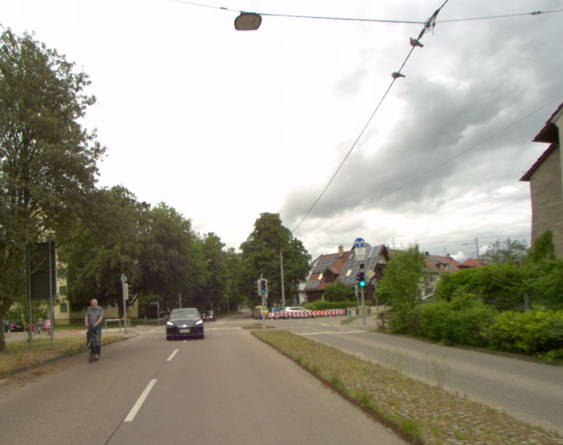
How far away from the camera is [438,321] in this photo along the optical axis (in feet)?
46.5

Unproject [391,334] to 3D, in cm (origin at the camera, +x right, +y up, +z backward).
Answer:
(478, -507, -1849)

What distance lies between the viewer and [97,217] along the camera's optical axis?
1172 centimetres

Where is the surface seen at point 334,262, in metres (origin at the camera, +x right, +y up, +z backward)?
(7.26, -6.09, -62.25)

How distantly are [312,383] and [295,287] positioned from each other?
67.7 m

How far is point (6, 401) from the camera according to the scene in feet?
20.1

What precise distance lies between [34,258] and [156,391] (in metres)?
5.89

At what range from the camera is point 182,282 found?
5402 centimetres

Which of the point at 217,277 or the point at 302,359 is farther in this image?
the point at 217,277

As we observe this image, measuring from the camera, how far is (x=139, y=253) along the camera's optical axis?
143 feet

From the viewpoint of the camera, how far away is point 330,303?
53298mm

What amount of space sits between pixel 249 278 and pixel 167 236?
75.8ft

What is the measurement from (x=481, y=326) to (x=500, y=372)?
3.05 metres

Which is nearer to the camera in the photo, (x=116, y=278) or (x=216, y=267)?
(x=116, y=278)

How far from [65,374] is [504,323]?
1156 cm

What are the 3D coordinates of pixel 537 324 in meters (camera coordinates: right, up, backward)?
(6.01, -2.55, -10.76)

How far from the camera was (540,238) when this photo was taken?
24107mm

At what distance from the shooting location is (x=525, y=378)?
28.9 feet

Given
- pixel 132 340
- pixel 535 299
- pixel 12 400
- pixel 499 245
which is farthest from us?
pixel 499 245

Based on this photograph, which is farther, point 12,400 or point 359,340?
point 359,340

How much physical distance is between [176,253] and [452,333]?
1538 inches

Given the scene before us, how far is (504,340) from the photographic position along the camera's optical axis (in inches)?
445

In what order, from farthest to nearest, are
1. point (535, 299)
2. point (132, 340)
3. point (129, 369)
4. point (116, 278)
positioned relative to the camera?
1. point (116, 278)
2. point (132, 340)
3. point (535, 299)
4. point (129, 369)
